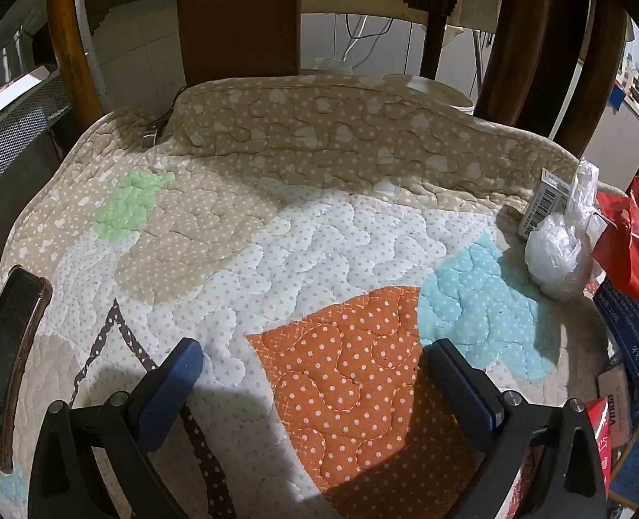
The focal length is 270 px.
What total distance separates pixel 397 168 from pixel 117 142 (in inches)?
10.88

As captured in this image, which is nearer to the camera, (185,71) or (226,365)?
(226,365)

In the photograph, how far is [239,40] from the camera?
5.11 inches

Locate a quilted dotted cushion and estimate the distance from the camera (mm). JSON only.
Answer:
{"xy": [240, 244], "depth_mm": 143}

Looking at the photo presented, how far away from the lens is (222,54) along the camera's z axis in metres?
0.137

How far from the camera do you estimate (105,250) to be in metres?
0.139

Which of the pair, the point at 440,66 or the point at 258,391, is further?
the point at 440,66

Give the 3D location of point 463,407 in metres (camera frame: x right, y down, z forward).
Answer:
(0.049, 0.050, 0.071)

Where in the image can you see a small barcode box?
[543,204]

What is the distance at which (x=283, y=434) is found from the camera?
8.5 cm

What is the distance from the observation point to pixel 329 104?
0.154m

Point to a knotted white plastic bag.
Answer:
[556,257]

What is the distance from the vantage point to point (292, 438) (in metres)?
0.084

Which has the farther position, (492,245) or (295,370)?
(492,245)

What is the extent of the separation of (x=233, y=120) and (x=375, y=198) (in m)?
0.118

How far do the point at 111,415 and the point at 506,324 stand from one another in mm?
169

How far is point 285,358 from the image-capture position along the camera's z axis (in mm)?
104

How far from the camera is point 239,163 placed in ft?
0.615

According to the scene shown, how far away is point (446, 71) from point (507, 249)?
134.9 cm

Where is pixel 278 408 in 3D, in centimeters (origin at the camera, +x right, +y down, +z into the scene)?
(-1.6, 5.8, 9.1)
